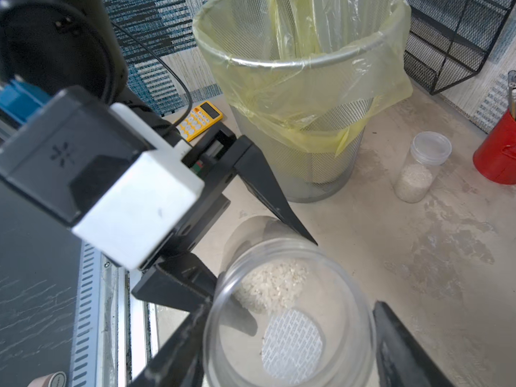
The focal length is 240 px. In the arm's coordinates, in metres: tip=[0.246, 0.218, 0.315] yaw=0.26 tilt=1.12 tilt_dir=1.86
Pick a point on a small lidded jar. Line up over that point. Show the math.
Small lidded jar: at (419, 165)
Spot straight below the gripper: (293, 330)
Gap right in the image ≈ 0.192 m
Gap up in the image ≈ 0.241 m
Image right, in the arm's axes = (cos(yaw), sin(yaw)) = (cos(0.26), sin(0.26)) = (0.966, 0.257)
Image up, in the arm's axes = (-sin(yaw), cos(yaw)) = (-0.257, 0.966)
Move = gap right × image right + gap up × image up = 0.192 × (0.966, 0.257) + 0.241 × (-0.257, 0.966) = (0.124, 0.282) m
Target = tip + move = (0.246, 0.218) + (0.124, 0.282) = (0.370, 0.500) m
Length of the move = √(0.124² + 0.282²) = 0.308 m
Already lined up (within 0.02 m)? 0.308 ≥ 0.02, so no
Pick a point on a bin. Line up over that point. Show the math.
Bin: at (321, 158)
Spot straight below the gripper: (293, 330)
Gap right in the image ≈ 0.034 m
Gap up in the image ≈ 0.234 m
Image right, in the arm's axes = (cos(yaw), sin(yaw)) = (cos(0.26), sin(0.26)) = (0.966, 0.257)
Image up, in the arm's axes = (-sin(yaw), cos(yaw)) = (-0.257, 0.966)
Move = gap right × image right + gap up × image up = 0.034 × (0.966, 0.257) + 0.234 × (-0.257, 0.966) = (-0.027, 0.235) m
Target = tip + move = (0.246, 0.218) + (-0.027, 0.235) = (0.219, 0.453) m
Length of the move = √((-0.027)² + 0.235²) = 0.237 m
Already lined up (within 0.02 m)? 0.237 ≥ 0.02, so no
